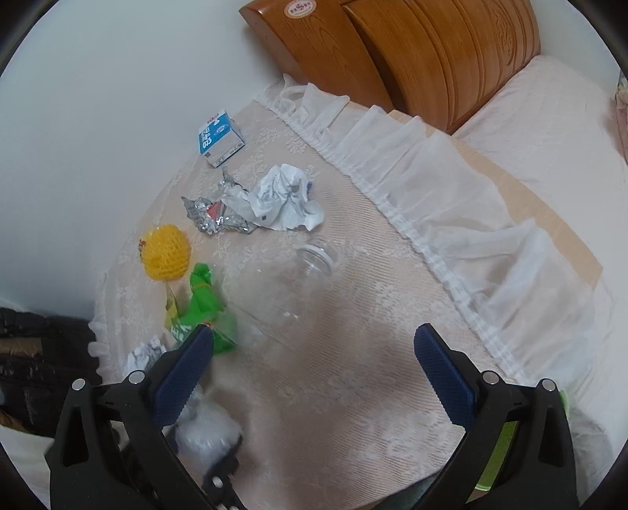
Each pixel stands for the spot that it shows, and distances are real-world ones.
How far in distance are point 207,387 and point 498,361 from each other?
0.27 m

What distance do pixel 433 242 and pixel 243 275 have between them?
7.30 inches

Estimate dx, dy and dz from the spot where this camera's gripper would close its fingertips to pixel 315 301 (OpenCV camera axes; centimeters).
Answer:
(0.1, 0.0, 7.2)

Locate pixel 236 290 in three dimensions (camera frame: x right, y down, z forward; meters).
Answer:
(-0.081, 0.034, 0.244)

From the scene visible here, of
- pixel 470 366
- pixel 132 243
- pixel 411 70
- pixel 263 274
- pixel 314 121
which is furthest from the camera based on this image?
pixel 132 243

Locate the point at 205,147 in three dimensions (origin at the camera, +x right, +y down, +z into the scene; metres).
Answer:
(-0.167, -0.171, 0.320)

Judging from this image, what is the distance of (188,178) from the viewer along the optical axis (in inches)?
15.11

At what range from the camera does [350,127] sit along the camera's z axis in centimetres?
25.6

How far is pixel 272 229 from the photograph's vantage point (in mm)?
253

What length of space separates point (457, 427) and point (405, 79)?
51.3 cm

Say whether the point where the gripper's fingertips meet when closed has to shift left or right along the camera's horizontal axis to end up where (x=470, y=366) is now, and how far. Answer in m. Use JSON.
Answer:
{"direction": "right", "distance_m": 0.057}

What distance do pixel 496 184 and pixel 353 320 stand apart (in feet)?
0.56

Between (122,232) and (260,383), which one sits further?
(122,232)

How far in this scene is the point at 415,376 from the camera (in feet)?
0.48

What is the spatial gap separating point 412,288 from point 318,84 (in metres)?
0.35

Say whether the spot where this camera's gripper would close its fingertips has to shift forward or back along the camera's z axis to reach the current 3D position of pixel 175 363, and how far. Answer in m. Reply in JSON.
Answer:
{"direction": "back", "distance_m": 0.056}

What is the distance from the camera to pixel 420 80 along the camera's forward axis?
35.0 centimetres

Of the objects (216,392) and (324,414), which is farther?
(216,392)

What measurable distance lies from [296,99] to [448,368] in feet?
1.24

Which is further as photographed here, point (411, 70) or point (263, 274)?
point (411, 70)

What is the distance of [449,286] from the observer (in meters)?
0.16

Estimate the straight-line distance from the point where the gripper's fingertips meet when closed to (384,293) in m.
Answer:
0.07

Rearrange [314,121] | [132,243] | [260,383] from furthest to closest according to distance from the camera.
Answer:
[132,243], [314,121], [260,383]

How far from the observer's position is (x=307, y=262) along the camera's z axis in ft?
0.72

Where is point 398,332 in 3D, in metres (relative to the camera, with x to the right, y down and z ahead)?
(0.062, 0.054, 0.163)

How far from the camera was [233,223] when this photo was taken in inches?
10.18

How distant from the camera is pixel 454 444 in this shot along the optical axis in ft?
0.37
